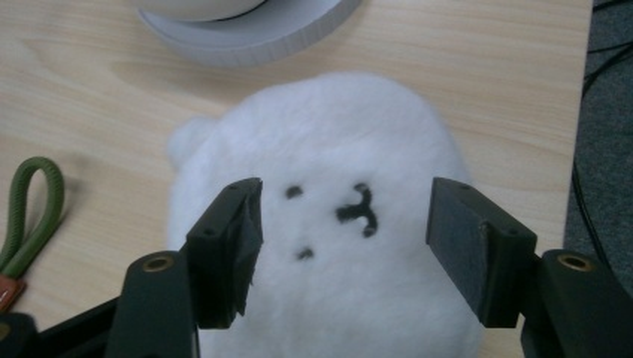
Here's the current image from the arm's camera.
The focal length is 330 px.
Let me know the depth of point (21, 81). Round it. 22cm
Let me know the depth of point (603, 234). Round it. 68cm
Let me know the depth of point (272, 321). Round it. 15cm
Let me know the depth of point (176, 161). Round it. 18cm
Let me know the depth of point (457, 157). Round it. 16cm
Let me know the depth of point (385, 325). Round it. 14cm
What's the distance from my viewpoint to point (39, 96)? Round it. 22cm
